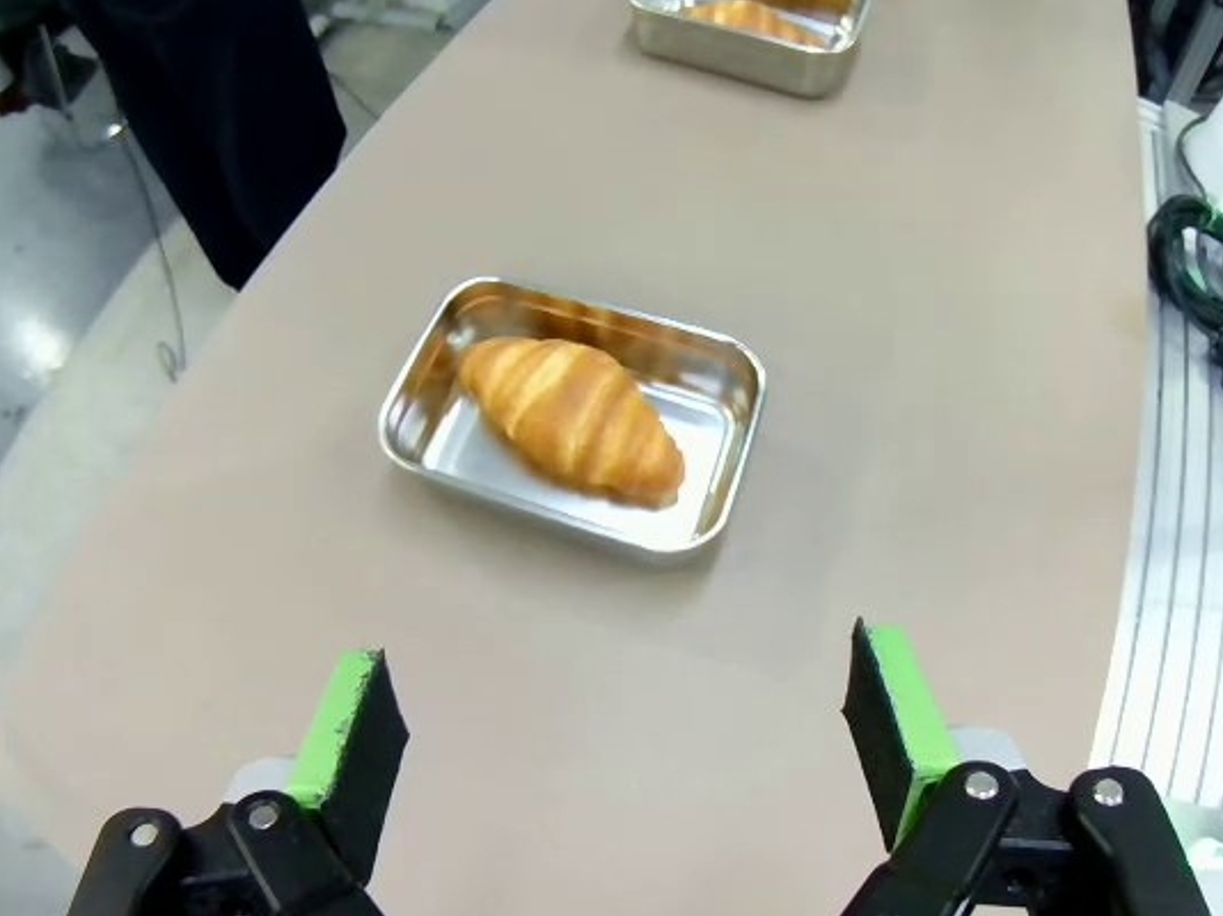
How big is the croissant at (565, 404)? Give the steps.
Actual size ~ 13.0 cm
Edges: (500, 339), (666, 504)
Apparent size = sqrt((666 - 500)**2 + (504 - 339)**2) = 234 px
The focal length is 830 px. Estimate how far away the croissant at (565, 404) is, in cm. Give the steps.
Distance = focal length * actual size / apparent size = 830 * 13.0 / 234 = 46.1 cm
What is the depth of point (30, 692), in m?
0.399
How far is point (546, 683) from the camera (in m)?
0.407
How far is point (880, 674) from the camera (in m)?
0.119
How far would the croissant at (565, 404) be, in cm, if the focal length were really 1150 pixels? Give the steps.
Distance = focal length * actual size / apparent size = 1150 * 13.0 / 234 = 63.9 cm
